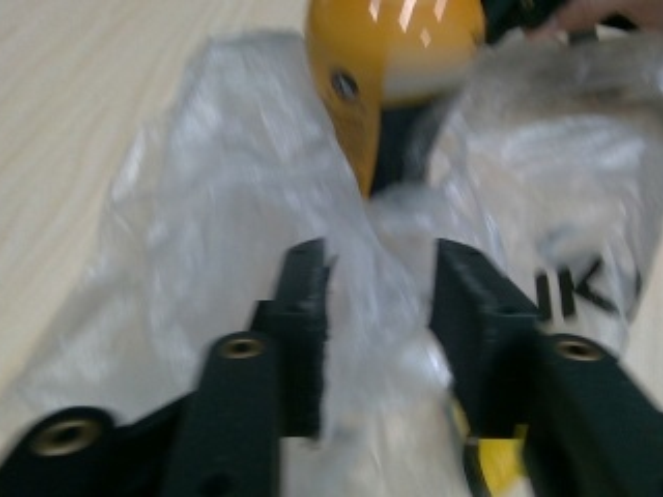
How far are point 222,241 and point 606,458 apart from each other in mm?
218

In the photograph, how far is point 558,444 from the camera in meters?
0.060

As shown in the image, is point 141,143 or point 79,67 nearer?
point 141,143

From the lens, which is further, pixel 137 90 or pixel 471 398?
pixel 137 90

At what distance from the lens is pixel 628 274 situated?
19.7 centimetres

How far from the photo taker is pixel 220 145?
0.904ft

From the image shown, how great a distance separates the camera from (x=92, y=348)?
0.215m

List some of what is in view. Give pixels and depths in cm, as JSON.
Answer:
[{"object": "bottle", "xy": [390, 63], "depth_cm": 13.3}]

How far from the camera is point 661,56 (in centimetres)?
25.4

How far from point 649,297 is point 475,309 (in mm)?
210

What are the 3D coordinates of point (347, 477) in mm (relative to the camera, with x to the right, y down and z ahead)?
(7, 96, 188)

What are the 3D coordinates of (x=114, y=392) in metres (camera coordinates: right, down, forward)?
(-0.098, 0.065, 0.205)

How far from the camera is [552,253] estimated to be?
0.709ft

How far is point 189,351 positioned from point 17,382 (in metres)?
0.077

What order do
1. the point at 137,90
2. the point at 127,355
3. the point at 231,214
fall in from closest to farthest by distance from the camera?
the point at 127,355 → the point at 231,214 → the point at 137,90

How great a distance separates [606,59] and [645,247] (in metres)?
0.136

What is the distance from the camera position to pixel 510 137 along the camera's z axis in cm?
28.3

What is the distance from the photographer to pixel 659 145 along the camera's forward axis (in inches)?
10.64
